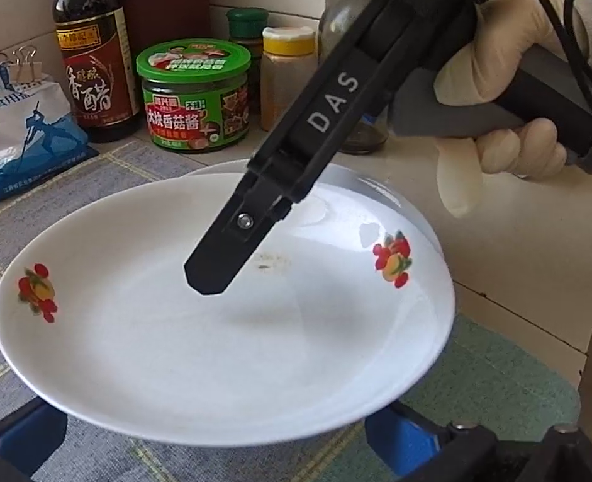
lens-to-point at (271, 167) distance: 14.2 centimetres
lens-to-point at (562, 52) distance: 17.2 centimetres
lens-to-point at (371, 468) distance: 19.1 centimetres
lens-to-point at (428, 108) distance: 18.9 centimetres
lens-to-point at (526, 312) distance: 27.3 centimetres
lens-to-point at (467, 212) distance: 19.7 centimetres
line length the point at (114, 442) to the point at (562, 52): 27.1 centimetres
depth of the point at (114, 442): 19.2 centimetres
